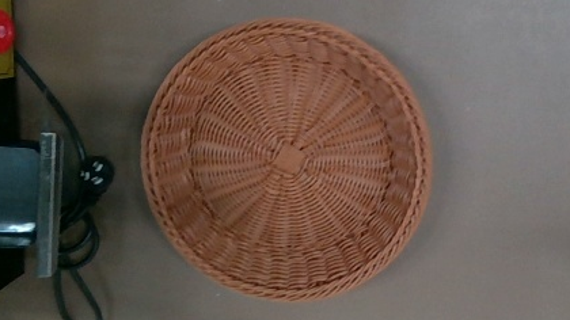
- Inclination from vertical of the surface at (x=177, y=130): 41°
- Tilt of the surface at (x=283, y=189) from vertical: 87°
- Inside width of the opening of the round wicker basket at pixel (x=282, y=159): 10.8 inches
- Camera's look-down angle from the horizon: 75°
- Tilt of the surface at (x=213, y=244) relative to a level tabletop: 51°
